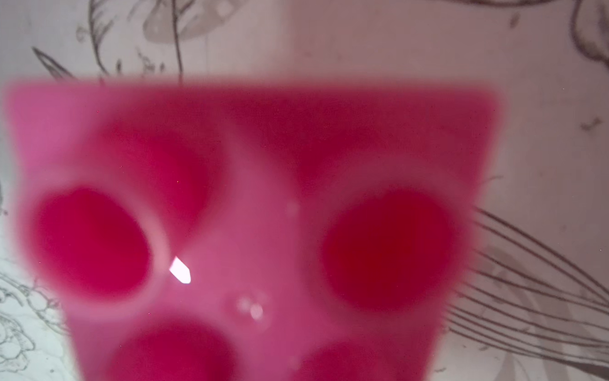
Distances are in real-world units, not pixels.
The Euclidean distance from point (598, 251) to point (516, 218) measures 27 mm.
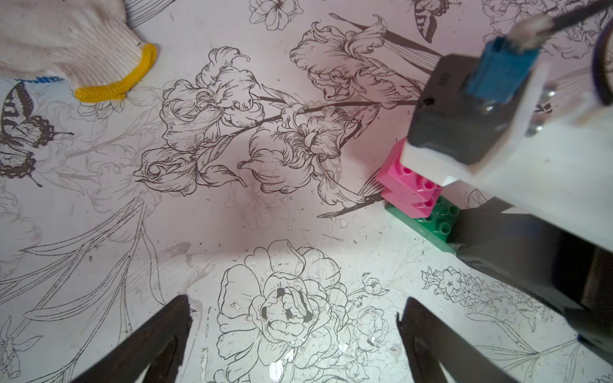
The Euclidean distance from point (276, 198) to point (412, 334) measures 128 mm.
